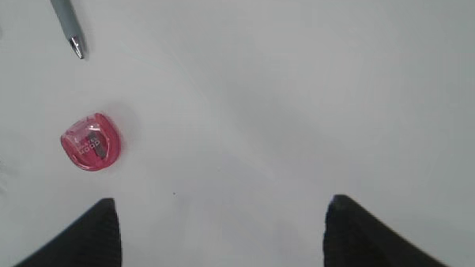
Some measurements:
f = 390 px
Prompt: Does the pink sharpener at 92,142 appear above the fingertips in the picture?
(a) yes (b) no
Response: a

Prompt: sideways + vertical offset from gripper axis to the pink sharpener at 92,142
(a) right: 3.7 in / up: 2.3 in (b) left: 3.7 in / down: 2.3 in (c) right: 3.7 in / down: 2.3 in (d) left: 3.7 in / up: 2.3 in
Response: b

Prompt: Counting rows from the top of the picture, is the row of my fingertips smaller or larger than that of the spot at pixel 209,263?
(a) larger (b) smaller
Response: b

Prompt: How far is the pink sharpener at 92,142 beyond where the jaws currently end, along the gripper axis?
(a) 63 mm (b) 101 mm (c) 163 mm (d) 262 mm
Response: c

